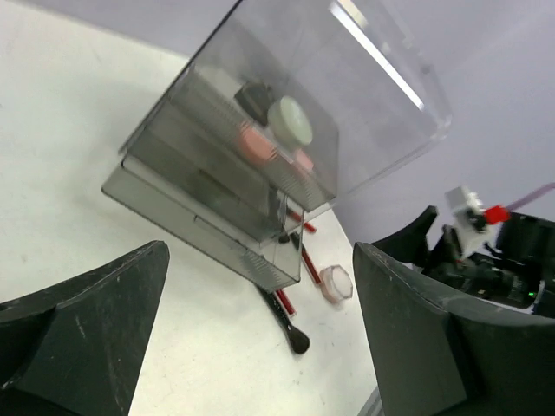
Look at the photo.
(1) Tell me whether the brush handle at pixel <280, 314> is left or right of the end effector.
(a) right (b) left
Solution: (a)
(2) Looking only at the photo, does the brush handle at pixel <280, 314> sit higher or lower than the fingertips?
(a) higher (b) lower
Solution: (b)
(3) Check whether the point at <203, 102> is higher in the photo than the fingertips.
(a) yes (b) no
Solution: (a)
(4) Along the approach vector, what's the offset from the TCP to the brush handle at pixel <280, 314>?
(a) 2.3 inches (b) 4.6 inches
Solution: (b)
